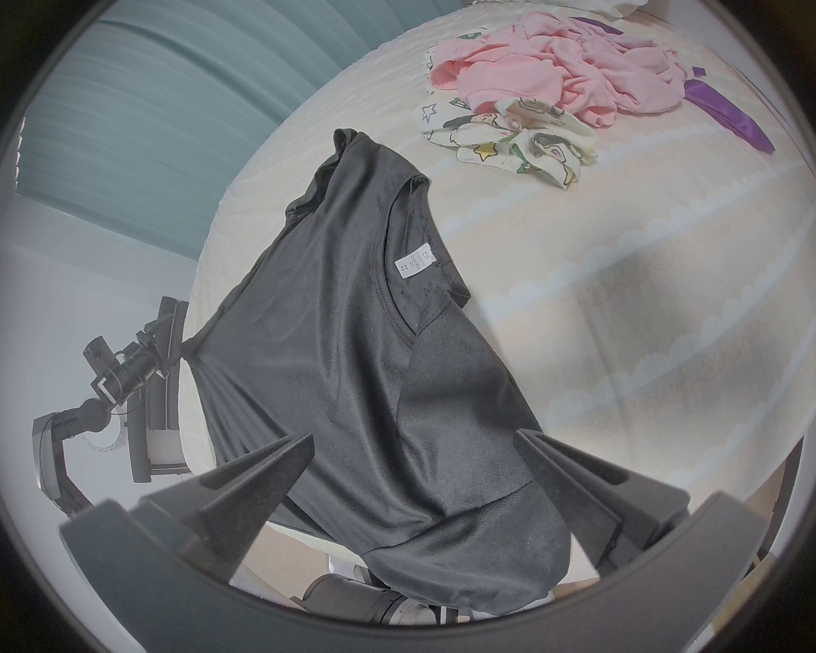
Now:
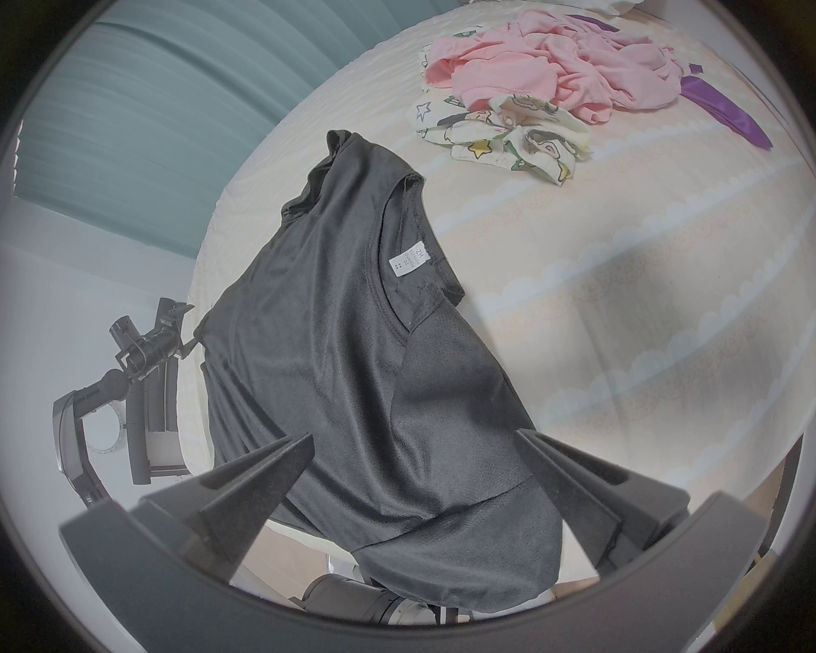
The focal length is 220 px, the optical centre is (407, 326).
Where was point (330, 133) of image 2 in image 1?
[337, 131]
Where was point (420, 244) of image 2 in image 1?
[426, 246]
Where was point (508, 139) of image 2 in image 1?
[514, 142]
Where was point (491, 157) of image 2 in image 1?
[496, 160]
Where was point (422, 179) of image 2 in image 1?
[428, 180]
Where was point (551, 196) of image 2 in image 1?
[556, 199]
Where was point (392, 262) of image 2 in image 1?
[397, 263]
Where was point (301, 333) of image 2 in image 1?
[305, 333]
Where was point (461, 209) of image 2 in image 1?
[467, 212]
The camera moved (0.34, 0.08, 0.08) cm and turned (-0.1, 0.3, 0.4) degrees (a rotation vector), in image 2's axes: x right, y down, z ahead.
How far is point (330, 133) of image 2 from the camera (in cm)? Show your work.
Match in image 1: (337, 131)
Lens distortion: too large to triangulate
Estimated depth ≈ 21.1 cm
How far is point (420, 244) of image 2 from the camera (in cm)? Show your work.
Match in image 1: (426, 246)
Lens distortion: small
Without the rotation = (426, 246) rotated by (0.1, -0.3, -0.4) degrees = (424, 245)
Disparity in x = 424 - 420 = 4 px, too small to triangulate
Estimated depth ≈ 17.3 cm
